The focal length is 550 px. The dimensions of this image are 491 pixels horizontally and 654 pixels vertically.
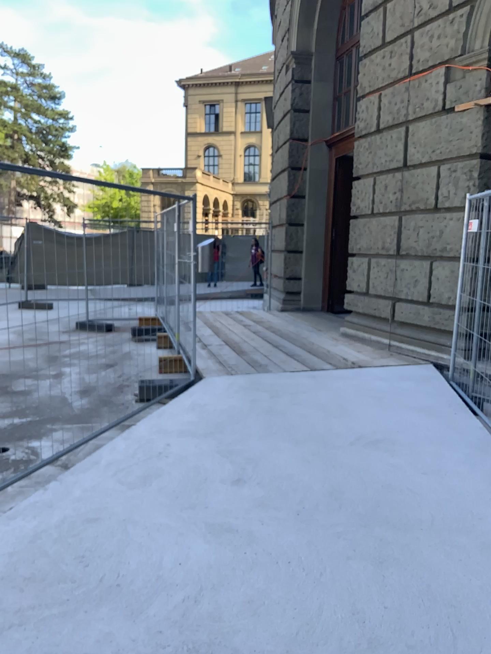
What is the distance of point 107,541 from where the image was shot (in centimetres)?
265

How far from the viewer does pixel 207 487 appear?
3.18 metres

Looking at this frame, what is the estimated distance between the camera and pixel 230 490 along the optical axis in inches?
124

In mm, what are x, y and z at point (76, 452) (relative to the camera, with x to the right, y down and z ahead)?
(-1224, 966, 4012)

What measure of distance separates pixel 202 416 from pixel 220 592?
2.08 m

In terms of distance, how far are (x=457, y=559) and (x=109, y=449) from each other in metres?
2.24

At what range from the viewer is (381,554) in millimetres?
2541

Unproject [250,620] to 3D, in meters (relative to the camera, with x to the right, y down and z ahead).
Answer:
(0.02, 1.18, 2.15)

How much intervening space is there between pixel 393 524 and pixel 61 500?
1793mm

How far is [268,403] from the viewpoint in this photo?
4.63m

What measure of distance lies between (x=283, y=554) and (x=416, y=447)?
5.05ft

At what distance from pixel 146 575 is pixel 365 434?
2023mm

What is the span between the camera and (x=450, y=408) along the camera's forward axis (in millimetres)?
4461

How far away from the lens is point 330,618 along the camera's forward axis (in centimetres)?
215

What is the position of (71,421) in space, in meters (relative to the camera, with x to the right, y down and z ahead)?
(-1.49, 0.88, 4.73)

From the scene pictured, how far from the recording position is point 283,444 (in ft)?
12.4

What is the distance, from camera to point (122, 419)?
15.7ft
